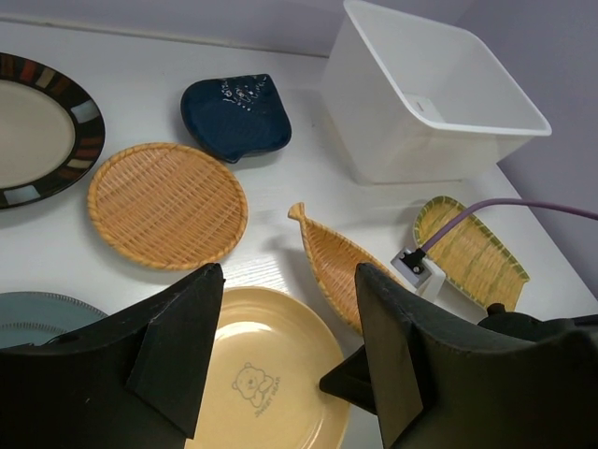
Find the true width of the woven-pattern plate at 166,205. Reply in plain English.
About 17.4 cm, judging by the image.
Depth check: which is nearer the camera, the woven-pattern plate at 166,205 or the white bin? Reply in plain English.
the woven-pattern plate
